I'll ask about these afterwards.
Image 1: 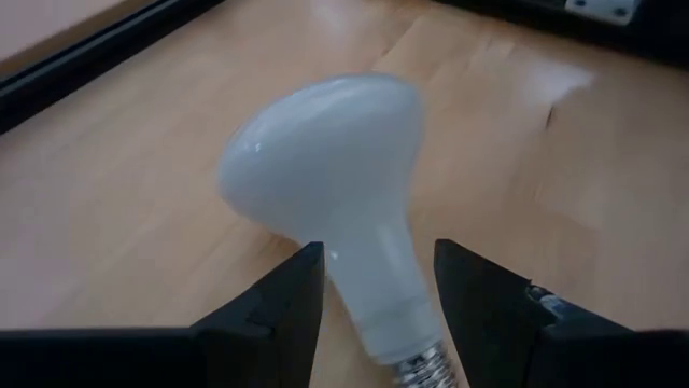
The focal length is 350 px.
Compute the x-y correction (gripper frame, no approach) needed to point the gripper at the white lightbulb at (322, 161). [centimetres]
left 1.9 and up 2.3
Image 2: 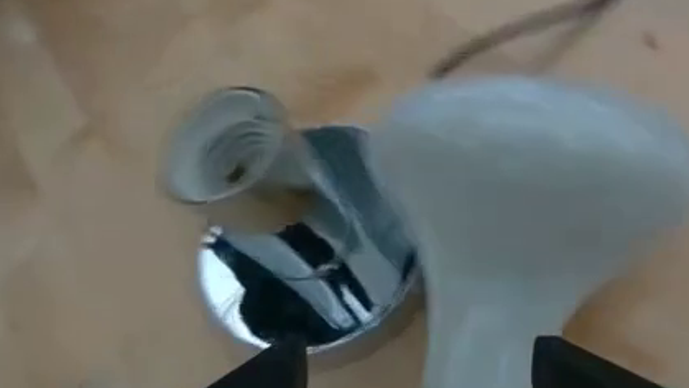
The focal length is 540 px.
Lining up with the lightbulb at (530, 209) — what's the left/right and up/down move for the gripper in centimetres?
right 2.8 and up 2.2
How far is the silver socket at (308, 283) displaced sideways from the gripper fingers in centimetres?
left 3.3
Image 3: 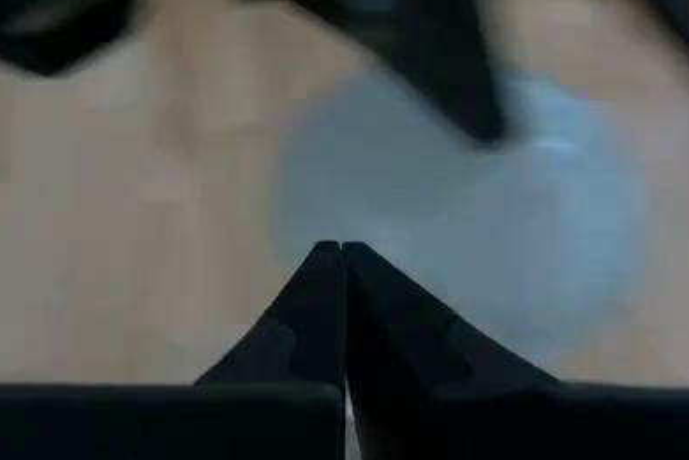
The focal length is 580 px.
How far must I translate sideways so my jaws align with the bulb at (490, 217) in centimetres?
right 10.6
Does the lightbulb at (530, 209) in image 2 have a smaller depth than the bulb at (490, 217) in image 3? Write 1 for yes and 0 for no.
1
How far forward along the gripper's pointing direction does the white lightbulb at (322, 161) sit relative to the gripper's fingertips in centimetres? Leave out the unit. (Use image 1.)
2.7
